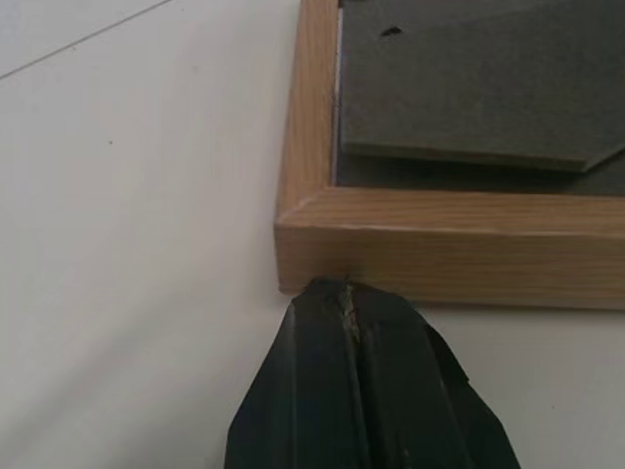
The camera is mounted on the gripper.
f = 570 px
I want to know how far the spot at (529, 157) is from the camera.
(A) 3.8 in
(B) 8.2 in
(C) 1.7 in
A
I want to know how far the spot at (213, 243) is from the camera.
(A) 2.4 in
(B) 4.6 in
B
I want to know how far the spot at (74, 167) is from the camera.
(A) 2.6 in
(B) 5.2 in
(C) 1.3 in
B
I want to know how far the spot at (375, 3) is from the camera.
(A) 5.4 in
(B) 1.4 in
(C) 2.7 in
A
